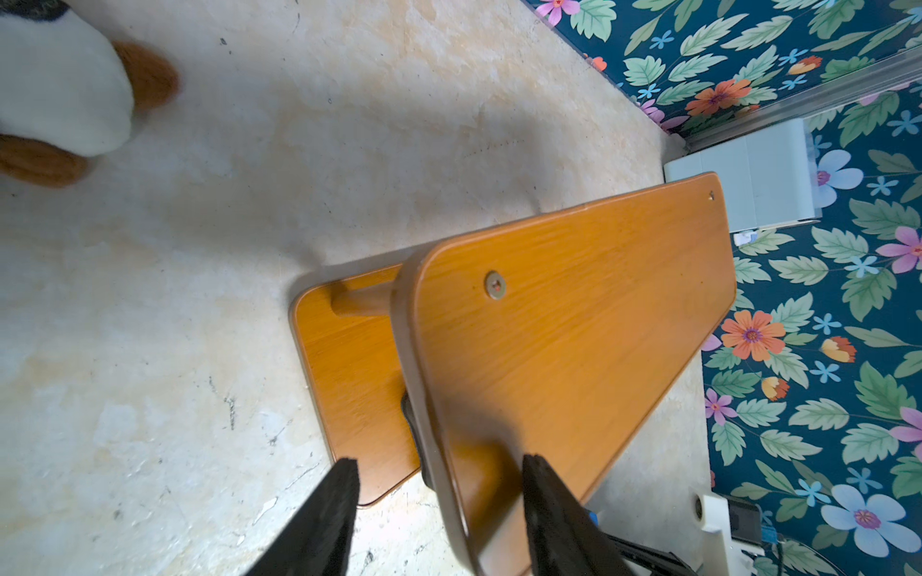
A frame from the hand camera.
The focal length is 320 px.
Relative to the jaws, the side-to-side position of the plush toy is 147 millimetres left.
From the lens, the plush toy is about 128 millimetres away.
